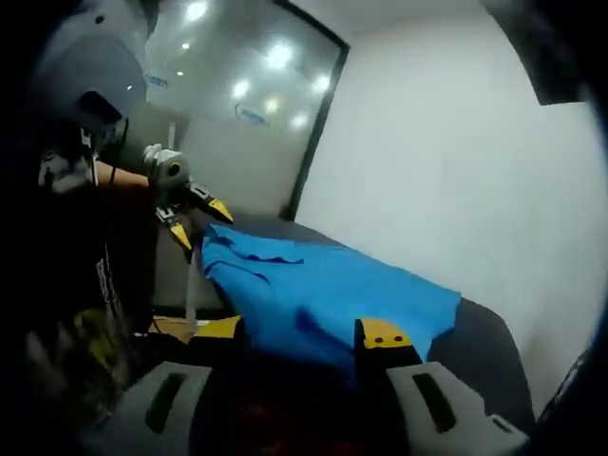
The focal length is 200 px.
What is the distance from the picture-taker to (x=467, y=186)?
552 mm

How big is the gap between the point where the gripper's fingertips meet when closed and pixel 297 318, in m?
0.079

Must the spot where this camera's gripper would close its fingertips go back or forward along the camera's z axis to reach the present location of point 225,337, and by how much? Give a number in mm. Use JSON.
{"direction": "back", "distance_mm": 50}

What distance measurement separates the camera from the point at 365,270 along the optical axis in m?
0.498

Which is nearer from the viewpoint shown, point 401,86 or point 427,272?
point 427,272

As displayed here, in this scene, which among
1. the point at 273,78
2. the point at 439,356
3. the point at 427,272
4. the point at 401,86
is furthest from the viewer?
the point at 273,78

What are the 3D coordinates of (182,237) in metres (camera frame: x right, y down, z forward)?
(-0.183, 0.017, 0.268)

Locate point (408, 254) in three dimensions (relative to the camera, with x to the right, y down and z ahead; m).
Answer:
(0.425, 0.110, 0.717)

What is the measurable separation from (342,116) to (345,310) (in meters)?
1.218

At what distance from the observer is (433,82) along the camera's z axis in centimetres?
65.1

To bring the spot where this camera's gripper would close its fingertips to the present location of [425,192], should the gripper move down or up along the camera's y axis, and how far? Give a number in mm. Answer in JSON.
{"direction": "up", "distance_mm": 194}

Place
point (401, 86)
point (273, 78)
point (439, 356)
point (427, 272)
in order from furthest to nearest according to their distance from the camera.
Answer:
1. point (273, 78)
2. point (401, 86)
3. point (427, 272)
4. point (439, 356)

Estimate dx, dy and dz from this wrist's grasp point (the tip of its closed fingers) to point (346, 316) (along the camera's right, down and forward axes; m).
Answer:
(0.040, 0.050, 0.087)

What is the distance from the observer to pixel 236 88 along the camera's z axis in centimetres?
88.3

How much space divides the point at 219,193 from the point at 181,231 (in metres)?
0.839

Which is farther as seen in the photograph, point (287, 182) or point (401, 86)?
point (287, 182)

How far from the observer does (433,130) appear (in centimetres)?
67.2

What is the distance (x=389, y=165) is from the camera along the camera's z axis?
84.3 cm

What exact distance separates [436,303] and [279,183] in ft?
3.574

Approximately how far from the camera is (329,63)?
115.3cm

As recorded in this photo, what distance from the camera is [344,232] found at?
99.3 centimetres

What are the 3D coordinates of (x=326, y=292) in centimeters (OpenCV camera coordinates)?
(3.6, 9.8, 28.8)

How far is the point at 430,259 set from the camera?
0.640 m

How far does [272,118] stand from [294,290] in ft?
3.628

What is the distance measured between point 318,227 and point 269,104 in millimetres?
798

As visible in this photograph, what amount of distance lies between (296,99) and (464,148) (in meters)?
1.018

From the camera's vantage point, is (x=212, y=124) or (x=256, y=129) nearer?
(x=212, y=124)
